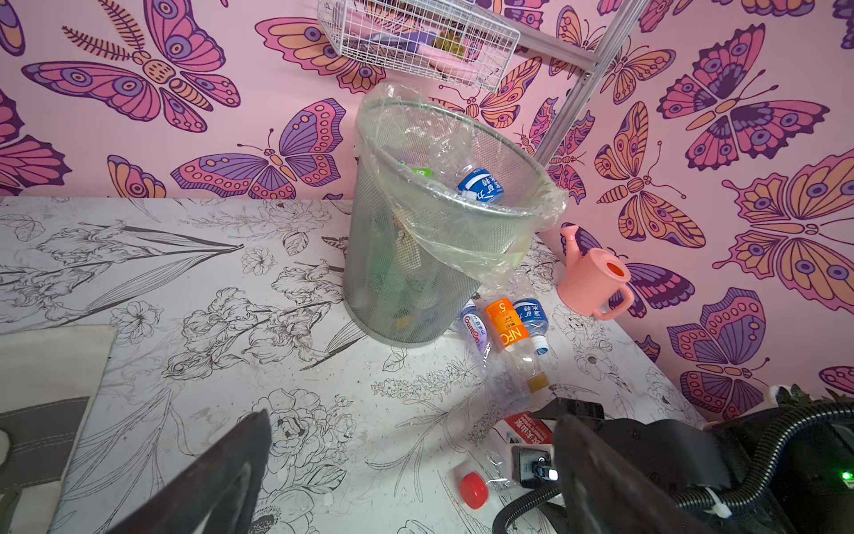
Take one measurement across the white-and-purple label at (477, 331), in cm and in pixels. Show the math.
Physical size ~ 5.9 cm
Edges: (468, 314), (486, 346)
Size in pixels = sqrt((486 - 468)**2 + (346 - 314)**2) = 37 px
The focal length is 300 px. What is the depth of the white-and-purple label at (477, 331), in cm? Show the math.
Depth = focal length * physical size / size in pixels = 300 * 5.9 / 37 = 47.8 cm
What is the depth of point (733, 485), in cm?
21.0
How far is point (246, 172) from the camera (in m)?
0.598
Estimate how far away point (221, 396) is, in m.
0.369
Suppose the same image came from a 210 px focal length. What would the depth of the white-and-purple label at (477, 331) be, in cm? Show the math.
Depth = focal length * physical size / size in pixels = 210 * 5.9 / 37 = 33.5 cm
